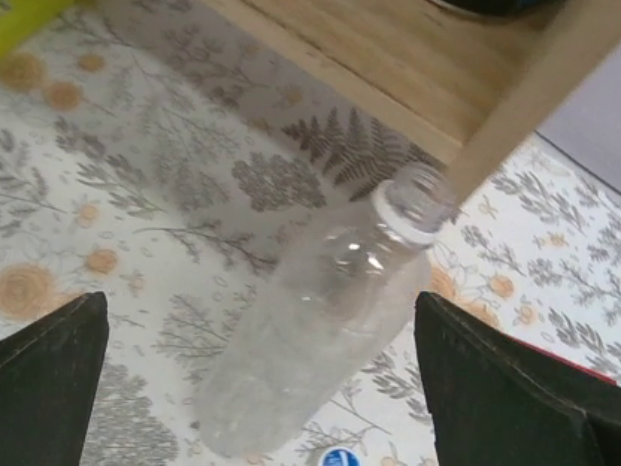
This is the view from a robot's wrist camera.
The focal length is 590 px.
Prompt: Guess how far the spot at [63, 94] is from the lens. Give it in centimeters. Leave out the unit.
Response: 44.2

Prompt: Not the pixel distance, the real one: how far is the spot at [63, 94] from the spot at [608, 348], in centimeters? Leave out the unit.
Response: 45.8

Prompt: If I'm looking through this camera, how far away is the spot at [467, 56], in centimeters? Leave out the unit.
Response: 24.8

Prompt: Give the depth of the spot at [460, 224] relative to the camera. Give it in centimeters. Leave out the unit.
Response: 47.3

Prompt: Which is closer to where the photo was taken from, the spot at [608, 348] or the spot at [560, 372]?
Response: spot at [560, 372]

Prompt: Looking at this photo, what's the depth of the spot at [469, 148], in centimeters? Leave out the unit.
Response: 22.5

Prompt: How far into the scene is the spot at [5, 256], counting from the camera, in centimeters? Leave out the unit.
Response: 38.1

